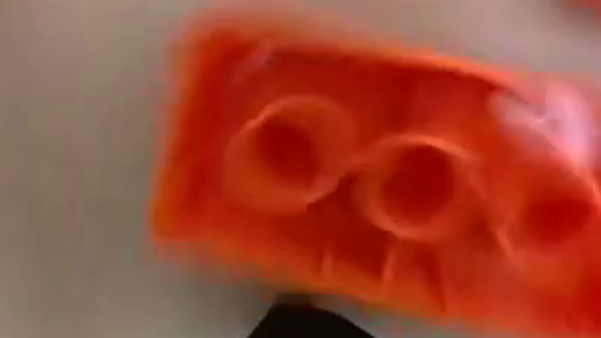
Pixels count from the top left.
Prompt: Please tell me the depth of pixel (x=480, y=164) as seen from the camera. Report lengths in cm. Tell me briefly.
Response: From the lens, pixel (x=480, y=164) is about 9.3 centimetres away.

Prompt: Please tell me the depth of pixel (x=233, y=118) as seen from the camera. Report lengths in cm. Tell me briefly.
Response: From the lens, pixel (x=233, y=118) is about 9.4 centimetres away.

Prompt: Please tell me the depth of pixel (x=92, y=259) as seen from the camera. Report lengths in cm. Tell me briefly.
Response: From the lens, pixel (x=92, y=259) is about 10.1 centimetres away.

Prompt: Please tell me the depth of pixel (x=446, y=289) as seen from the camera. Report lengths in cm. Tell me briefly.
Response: From the lens, pixel (x=446, y=289) is about 9.6 centimetres away.

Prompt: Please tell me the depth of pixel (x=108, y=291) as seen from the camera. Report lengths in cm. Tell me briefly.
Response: From the lens, pixel (x=108, y=291) is about 10.2 centimetres away.

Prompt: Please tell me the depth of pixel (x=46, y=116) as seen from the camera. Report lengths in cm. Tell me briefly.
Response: From the lens, pixel (x=46, y=116) is about 9.6 centimetres away.

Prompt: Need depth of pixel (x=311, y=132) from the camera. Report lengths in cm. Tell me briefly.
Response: The camera's distance to pixel (x=311, y=132) comes out to 9.3 centimetres.

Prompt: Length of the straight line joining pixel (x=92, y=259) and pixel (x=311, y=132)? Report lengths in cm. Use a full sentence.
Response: The actual distance between pixel (x=92, y=259) and pixel (x=311, y=132) is close to 4.1 centimetres.

